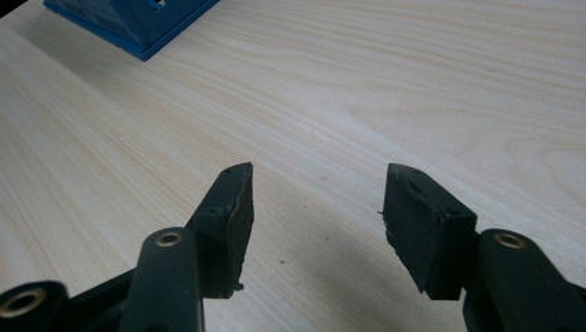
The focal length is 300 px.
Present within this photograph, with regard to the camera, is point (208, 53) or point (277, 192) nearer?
point (277, 192)

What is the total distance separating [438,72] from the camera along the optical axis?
0.554 feet

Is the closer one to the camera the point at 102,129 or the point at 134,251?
the point at 134,251

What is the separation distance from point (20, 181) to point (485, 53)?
307 millimetres

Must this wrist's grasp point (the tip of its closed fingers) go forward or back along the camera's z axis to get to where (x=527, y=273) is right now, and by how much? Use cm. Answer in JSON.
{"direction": "back", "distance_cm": 5.7}

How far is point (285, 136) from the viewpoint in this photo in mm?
170

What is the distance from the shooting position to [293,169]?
6.19 inches

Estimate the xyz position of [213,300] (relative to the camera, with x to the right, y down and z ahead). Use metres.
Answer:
(-0.034, 0.059, 0.131)

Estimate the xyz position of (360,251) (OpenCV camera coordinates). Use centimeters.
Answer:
(2.9, 3.6, 12.7)

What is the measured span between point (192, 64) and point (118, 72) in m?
0.07

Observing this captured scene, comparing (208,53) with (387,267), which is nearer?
(387,267)

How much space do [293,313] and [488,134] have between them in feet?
0.40

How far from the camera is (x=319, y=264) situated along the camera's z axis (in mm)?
128

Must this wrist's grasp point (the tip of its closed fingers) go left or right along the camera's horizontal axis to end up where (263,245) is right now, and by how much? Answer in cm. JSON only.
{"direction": "left", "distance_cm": 2.2}

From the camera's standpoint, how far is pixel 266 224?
0.14m

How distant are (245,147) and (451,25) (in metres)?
0.15

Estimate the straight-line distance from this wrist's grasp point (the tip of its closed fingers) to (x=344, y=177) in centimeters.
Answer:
3.9

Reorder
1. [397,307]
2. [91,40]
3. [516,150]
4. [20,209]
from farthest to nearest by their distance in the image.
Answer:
[91,40] > [20,209] > [516,150] > [397,307]

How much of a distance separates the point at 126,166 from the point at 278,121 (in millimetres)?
100

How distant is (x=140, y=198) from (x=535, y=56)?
0.23 meters

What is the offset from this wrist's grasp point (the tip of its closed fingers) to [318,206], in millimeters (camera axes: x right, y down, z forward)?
(4, 13, 30)

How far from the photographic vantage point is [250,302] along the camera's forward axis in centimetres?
12.7

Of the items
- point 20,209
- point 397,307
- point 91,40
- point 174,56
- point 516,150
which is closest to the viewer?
point 397,307

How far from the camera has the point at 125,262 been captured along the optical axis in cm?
15.1

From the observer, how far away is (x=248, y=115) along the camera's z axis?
186mm

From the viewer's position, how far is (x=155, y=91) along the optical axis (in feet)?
0.73

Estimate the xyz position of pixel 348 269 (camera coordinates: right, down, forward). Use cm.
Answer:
(2.3, 4.3, 12.5)
